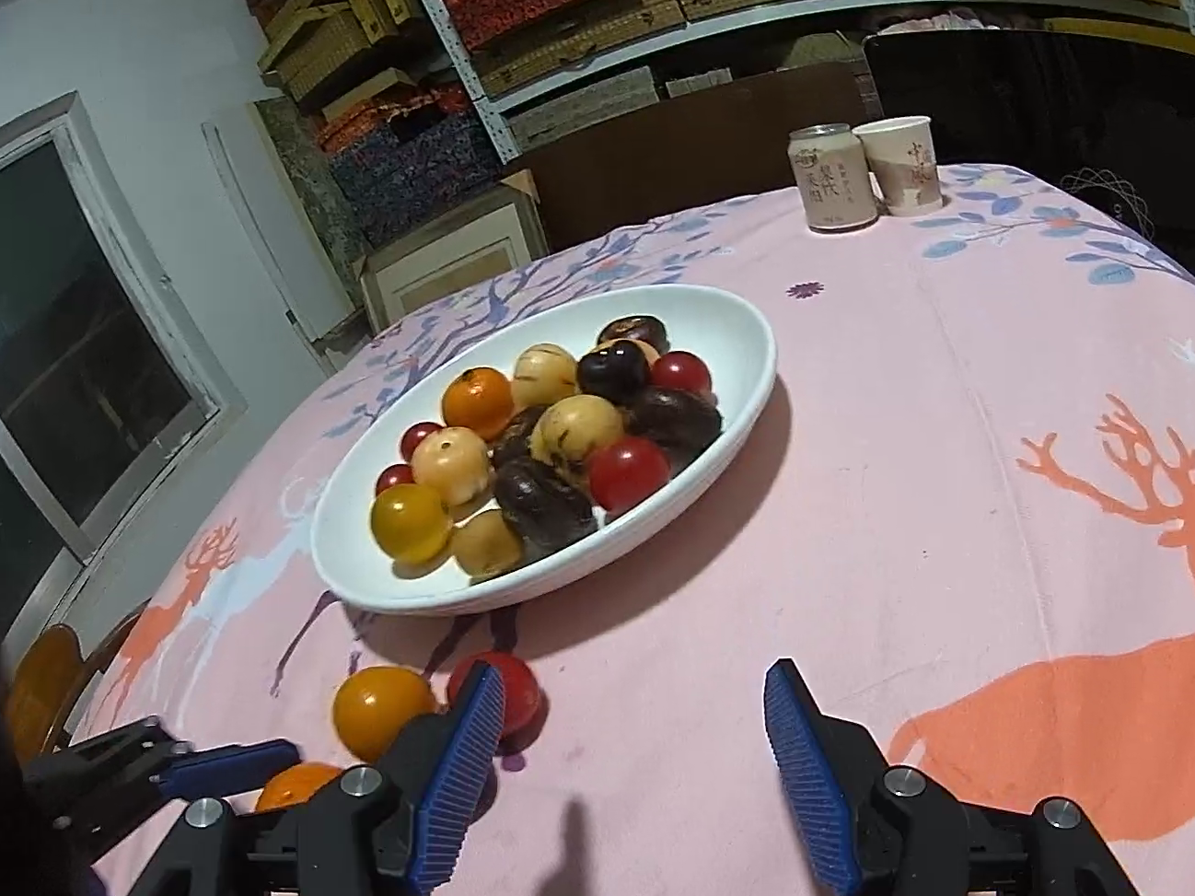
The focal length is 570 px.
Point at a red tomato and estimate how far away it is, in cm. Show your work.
Location: (624, 471)
Opposite edges: (591, 492), (662, 450)
Span in pixels = √((662 - 591)² + (492 - 450)²) = 82 px
Actual span ≈ 3.0 cm
Distance from the camera = focal length · actual span / span in pixels = 570 · 3.0 / 82 = 20.9 cm
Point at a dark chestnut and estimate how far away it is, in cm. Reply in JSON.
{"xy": [634, 326], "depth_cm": 30.9}
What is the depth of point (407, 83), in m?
1.277
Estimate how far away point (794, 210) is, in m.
0.473
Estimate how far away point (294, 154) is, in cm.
122.6
